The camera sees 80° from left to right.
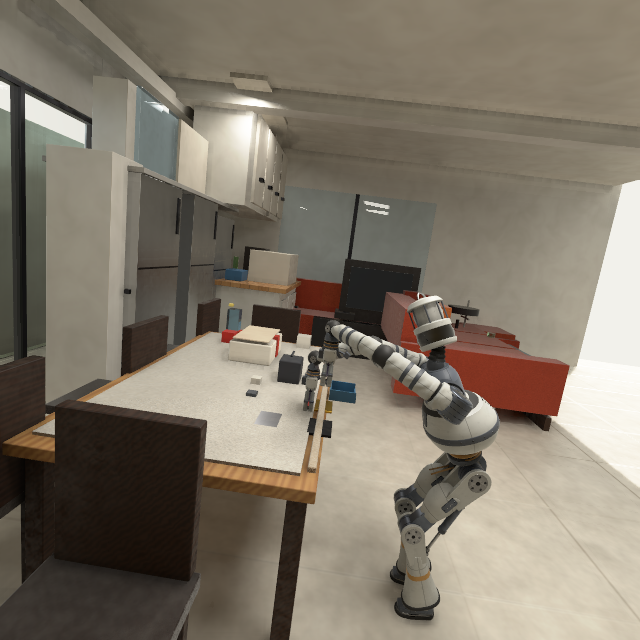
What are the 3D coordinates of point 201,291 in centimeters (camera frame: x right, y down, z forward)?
(-135.0, -32.5, 430.7)

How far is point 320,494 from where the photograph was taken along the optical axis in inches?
91.15

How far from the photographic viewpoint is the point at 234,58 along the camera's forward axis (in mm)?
3649

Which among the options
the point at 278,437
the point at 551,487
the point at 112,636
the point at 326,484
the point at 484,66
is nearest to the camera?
the point at 112,636

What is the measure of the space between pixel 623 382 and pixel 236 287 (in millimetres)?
6348

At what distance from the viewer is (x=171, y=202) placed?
3.315m

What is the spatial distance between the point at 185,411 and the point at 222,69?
12.519 feet

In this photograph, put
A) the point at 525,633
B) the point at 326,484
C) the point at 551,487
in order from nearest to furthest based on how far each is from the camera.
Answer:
1. the point at 525,633
2. the point at 326,484
3. the point at 551,487

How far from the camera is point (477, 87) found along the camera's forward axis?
11.846 ft

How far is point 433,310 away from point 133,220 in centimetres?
241.6

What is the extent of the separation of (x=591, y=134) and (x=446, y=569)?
452.0cm

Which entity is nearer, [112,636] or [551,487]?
[112,636]

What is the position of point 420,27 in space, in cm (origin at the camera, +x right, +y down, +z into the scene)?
(74.8, -217.7, 281.4)

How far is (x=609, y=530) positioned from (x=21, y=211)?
495.4 cm

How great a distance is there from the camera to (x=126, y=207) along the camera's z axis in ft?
9.303

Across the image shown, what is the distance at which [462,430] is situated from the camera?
138.8 cm

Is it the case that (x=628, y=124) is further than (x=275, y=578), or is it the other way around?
(x=628, y=124)

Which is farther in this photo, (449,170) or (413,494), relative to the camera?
(449,170)

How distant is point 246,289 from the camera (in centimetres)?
476.7

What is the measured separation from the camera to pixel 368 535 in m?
2.022

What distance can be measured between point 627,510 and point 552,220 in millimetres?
5346

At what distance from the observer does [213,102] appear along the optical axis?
4296mm

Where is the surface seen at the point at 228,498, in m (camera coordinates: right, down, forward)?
(-0.526, 1.026, 2.173)
